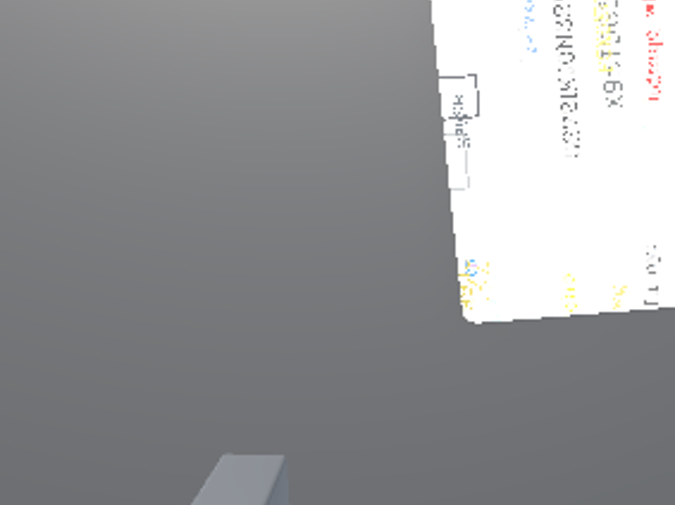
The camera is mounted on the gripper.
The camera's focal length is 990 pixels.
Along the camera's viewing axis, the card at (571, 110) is 20.2 cm out.
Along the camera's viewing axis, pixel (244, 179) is 21.8 cm out.
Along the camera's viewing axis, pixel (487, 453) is 23.1 cm out.
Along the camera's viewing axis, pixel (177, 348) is 23.3 cm out.
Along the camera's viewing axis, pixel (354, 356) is 22.8 cm out.
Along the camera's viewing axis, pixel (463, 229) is 21.4 cm out.
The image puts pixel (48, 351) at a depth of 23.8 cm.
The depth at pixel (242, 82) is 21.1 cm.
